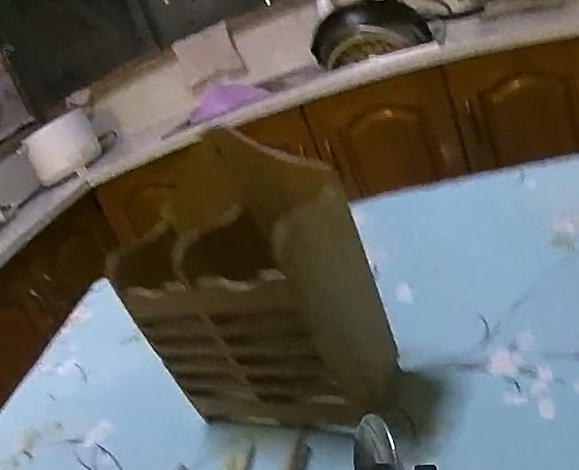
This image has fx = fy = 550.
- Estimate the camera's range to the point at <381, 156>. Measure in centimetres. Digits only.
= 124.6
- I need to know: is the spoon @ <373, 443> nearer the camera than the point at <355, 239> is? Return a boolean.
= true
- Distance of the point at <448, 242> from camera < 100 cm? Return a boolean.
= true
